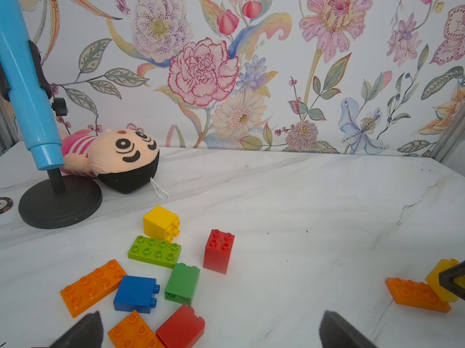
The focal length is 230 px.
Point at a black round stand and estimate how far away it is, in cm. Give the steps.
Location: (63, 199)
Edge pixels: (34, 226), (85, 177)
Size in the image = √((85 − 34)² + (226 − 177)²) = 71 px
True size ≈ 10.2 cm
Distance = focal length × true size ÷ size in the image = 230 × 10.2 ÷ 71 = 33.0 cm
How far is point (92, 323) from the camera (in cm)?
8.9
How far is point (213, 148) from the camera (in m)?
0.612
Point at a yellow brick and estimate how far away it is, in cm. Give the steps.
Location: (162, 223)
Edge pixels: (144, 216), (178, 233)
Size in the image = √((178 − 144)² + (233 − 216)²) = 38 px
True size ≈ 5.4 cm
Distance = focal length × true size ÷ size in the image = 230 × 5.4 ÷ 38 = 32.7 cm
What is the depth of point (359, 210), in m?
0.433
